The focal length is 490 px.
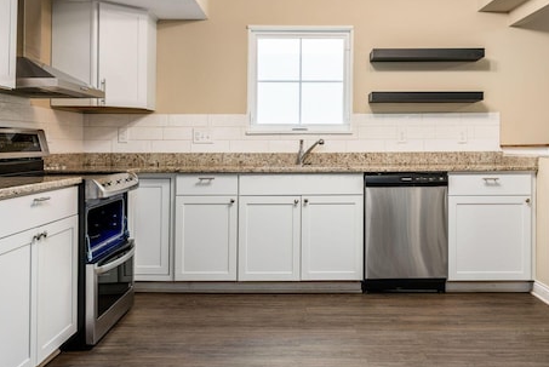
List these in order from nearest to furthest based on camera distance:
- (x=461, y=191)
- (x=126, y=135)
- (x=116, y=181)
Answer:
(x=116, y=181)
(x=461, y=191)
(x=126, y=135)

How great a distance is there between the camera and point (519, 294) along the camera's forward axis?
3431 millimetres

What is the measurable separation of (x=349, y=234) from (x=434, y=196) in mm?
662

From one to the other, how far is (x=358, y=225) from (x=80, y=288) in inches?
72.9

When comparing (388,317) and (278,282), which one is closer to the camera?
(388,317)

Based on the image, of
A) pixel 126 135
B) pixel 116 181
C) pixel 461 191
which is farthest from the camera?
pixel 126 135

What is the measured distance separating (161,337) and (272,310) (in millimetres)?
748

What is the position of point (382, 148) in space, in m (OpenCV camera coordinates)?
(0.90, -0.29, 4.01)

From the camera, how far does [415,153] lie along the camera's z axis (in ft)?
13.1

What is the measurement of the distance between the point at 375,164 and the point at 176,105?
171cm

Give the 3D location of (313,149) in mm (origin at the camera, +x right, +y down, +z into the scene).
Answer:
(324, -283, 4024)

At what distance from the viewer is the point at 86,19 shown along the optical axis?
11.8 ft

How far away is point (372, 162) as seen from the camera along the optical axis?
400 cm

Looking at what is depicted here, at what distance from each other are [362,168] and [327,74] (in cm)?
104

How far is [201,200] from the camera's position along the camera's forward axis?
3.52m

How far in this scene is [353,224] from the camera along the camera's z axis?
137 inches

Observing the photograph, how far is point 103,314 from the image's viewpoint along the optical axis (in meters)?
2.67

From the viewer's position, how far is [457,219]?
136 inches

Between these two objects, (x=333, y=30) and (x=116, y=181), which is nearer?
(x=116, y=181)

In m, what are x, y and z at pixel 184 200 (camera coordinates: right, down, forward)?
(-0.63, 0.12, 3.52)

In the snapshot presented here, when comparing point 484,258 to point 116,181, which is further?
point 484,258

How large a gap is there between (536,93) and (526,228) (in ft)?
4.13

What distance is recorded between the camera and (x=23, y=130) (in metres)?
3.06
